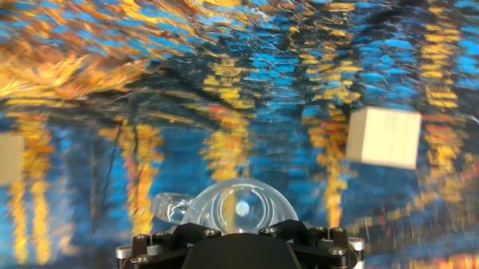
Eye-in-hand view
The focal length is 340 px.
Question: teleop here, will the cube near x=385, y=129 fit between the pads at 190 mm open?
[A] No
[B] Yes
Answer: B

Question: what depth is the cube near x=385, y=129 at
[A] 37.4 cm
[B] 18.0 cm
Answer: A

